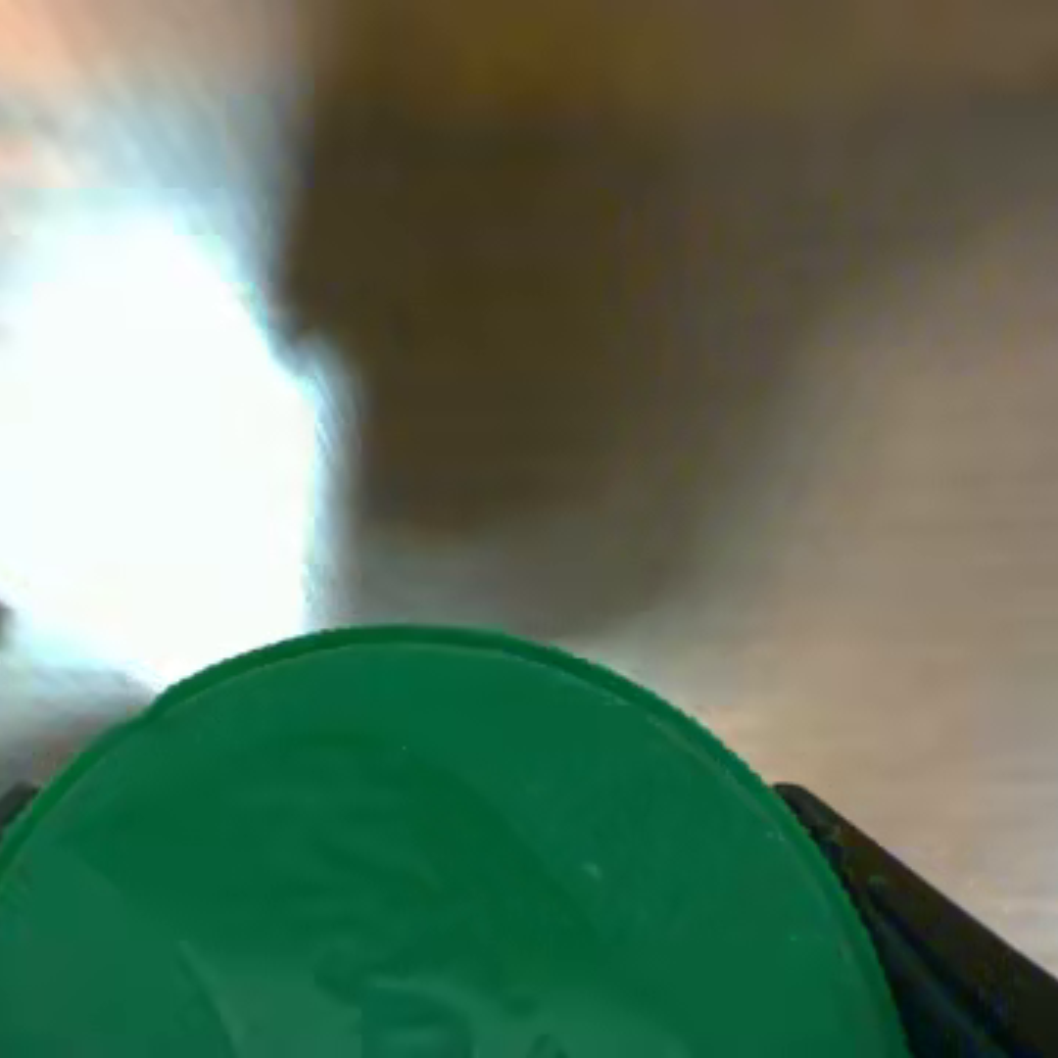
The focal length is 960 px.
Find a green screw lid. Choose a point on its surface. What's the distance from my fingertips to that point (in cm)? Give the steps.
Where the fingertips would meet: pixel (397, 875), depth ~ 9.5 cm
Green screw lid: pixel (412, 850), depth ~ 6.6 cm
Forward = object depth - fingertip depth = 6.6 - 9.5 = -2.9 cm
Right of the fingertips ~ 0.1 cm
Down from the fingertips ~ -1.2 cm
Total distance = sqrt(forward**2 + right**2 + down**2) = sqrt((-2.9)**2 + 0.1**2 + (-1.2)**2) = 3.1 cm
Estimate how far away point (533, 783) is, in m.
0.068
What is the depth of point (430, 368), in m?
0.129
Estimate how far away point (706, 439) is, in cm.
13.2
